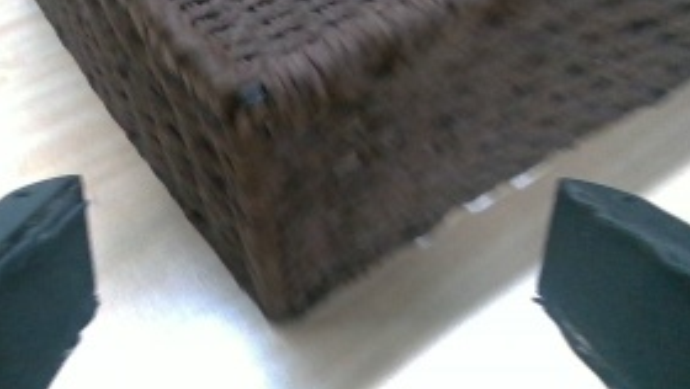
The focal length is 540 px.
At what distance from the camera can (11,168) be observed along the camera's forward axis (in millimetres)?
222

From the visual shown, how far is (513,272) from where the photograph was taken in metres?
0.21

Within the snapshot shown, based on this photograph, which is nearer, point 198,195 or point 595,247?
point 595,247

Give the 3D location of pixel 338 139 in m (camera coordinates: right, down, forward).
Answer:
(-0.002, -0.014, 0.138)

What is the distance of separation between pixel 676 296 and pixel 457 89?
0.09 meters

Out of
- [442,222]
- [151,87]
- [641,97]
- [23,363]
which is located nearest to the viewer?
[23,363]

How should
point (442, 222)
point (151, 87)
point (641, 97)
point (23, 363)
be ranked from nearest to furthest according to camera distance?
point (23, 363) < point (151, 87) < point (442, 222) < point (641, 97)

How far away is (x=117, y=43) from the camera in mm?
164

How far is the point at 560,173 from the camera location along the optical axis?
0.24m

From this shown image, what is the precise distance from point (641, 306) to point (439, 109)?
89 mm

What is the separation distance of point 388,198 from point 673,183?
136mm

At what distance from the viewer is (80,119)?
0.24m

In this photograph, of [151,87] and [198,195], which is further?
[198,195]

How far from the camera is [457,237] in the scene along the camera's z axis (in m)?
0.22

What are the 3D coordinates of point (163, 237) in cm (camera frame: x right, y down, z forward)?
(-7.3, 1.7, 20.8)

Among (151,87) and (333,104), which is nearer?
(333,104)

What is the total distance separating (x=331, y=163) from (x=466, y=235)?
9.4cm

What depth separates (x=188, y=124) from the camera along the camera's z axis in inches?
5.55

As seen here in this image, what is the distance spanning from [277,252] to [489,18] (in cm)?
8.5

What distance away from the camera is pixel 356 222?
17.4 centimetres

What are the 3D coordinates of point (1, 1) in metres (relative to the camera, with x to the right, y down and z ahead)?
(-0.192, -0.109, 0.281)

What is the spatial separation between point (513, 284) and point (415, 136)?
0.267 ft

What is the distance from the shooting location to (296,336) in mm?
191
